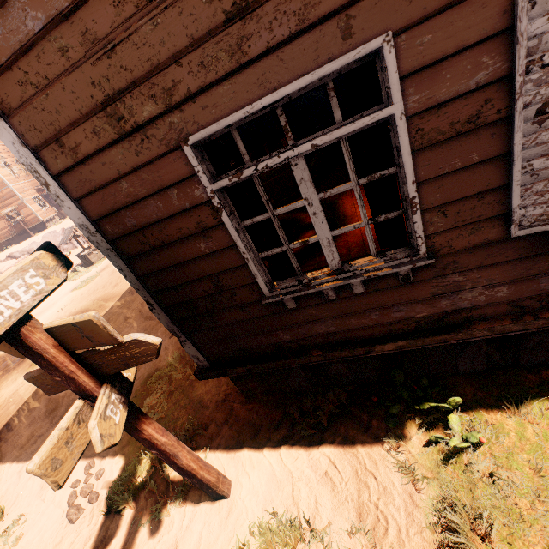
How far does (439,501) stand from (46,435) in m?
6.78

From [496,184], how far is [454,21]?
0.98 meters

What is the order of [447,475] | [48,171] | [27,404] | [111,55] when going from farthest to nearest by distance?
[27,404], [447,475], [48,171], [111,55]

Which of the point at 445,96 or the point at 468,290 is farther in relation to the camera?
the point at 468,290

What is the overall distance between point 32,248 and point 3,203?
7.73 meters

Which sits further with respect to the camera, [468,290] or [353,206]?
[353,206]

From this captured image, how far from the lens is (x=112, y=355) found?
2.04m

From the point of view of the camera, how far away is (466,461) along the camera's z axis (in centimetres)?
249

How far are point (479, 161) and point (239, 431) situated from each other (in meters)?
3.86

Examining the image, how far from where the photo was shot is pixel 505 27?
4.58 ft

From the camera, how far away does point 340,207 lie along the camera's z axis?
5.86m

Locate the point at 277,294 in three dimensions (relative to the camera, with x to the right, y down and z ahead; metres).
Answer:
(0.03, 0.19, 2.59)

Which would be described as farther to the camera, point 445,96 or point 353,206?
point 353,206

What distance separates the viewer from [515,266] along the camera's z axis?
215 cm

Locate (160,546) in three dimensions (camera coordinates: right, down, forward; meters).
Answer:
(-1.23, 2.95, 2.97)

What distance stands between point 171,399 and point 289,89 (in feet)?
16.1

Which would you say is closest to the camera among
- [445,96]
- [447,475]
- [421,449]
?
[445,96]

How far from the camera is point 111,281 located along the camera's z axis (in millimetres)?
12070

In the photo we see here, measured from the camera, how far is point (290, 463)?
3.09 m

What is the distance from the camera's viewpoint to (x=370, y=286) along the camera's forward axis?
245 centimetres

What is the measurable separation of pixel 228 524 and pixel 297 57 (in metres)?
4.15

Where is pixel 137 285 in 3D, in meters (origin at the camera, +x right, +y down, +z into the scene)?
(-1.40, 0.11, 2.81)

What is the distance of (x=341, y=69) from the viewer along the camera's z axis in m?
1.60
